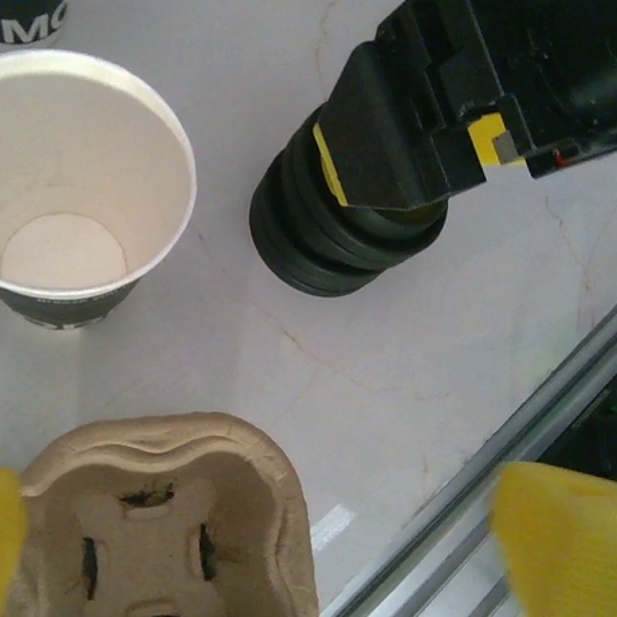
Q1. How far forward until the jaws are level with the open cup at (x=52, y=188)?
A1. 172mm

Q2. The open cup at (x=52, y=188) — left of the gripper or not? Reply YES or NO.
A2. YES

